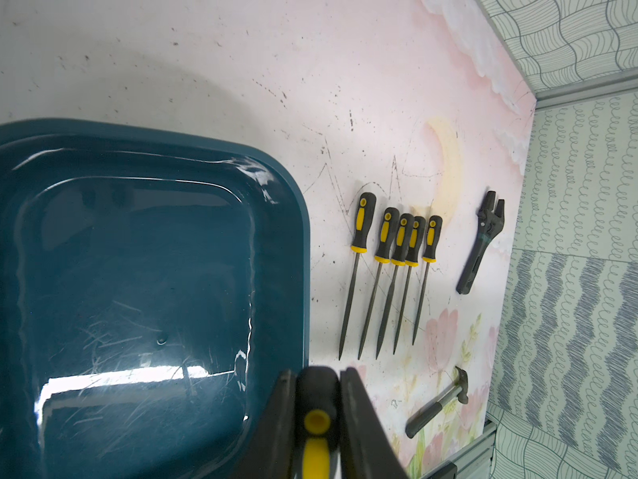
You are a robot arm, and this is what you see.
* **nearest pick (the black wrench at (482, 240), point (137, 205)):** Point (137, 205).
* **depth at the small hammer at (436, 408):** 17.4 in.
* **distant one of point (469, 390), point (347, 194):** Point (469, 390).
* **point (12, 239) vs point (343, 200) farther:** Point (343, 200).
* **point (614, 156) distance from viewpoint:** 21.8 in.
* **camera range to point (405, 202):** 13.9 in.
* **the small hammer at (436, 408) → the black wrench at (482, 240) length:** 10.9 in.
